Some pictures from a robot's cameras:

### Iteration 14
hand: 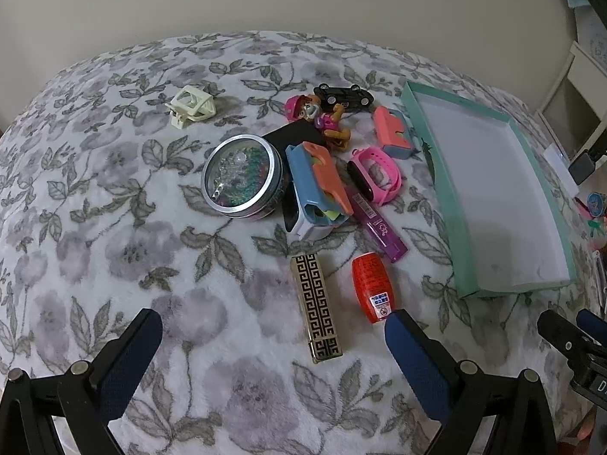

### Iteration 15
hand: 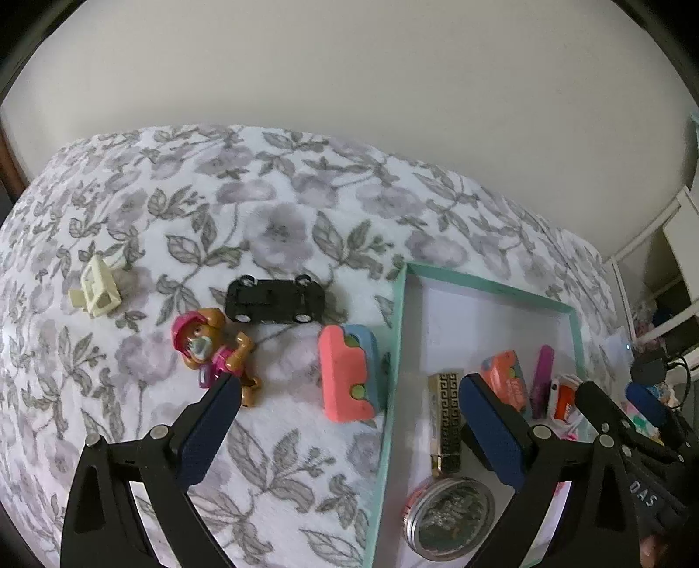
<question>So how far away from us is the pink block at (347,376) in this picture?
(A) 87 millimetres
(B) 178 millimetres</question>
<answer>B</answer>
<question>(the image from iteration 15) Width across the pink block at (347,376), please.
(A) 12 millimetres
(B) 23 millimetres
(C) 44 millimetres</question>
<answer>C</answer>
